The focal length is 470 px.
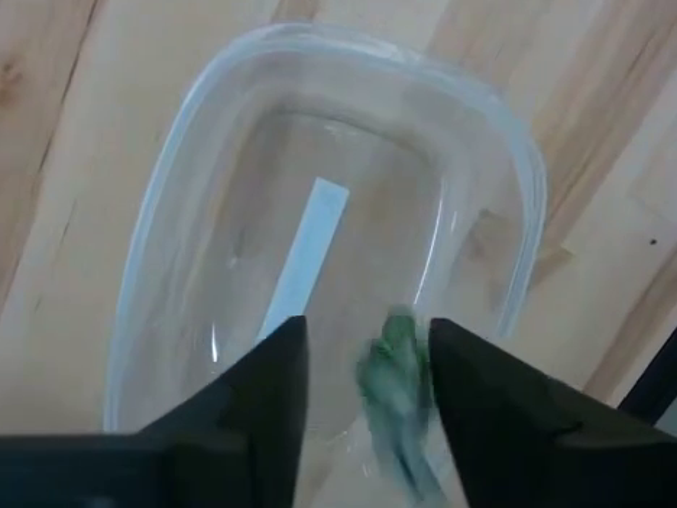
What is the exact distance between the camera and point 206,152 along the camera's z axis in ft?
0.50

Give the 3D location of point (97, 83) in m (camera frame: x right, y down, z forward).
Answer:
(-0.089, -0.063, 0.170)

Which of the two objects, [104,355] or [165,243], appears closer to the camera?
[165,243]

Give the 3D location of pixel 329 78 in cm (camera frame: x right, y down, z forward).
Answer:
(-0.3, -5.8, 15.4)

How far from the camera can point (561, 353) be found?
193 millimetres

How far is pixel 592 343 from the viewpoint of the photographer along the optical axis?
193 mm

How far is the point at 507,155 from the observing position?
0.544ft

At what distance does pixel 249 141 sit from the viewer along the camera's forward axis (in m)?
0.16

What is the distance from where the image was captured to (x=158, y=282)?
0.16 meters

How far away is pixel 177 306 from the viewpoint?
0.554 ft

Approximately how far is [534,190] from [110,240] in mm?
166

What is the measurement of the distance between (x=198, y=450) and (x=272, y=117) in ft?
0.43

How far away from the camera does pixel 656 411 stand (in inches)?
7.95

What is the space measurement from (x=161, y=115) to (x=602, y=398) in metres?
0.22

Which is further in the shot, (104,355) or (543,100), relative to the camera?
(104,355)
